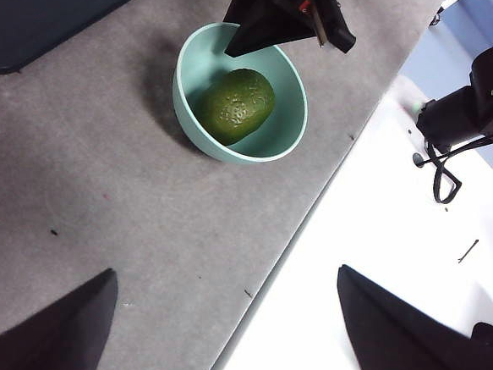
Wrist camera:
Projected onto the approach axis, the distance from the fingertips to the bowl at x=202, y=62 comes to 10 inches.
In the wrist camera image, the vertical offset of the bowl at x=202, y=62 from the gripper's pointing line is 2 inches up.
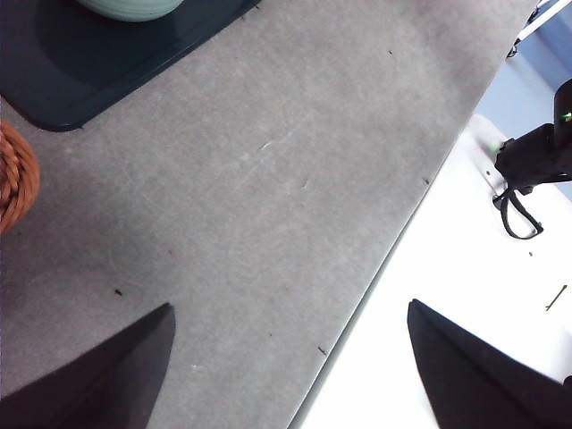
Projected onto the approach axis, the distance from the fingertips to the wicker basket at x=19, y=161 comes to 4 inches.
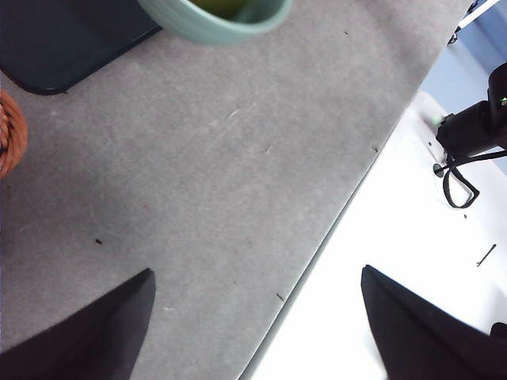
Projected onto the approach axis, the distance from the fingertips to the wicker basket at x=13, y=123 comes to 4 inches.
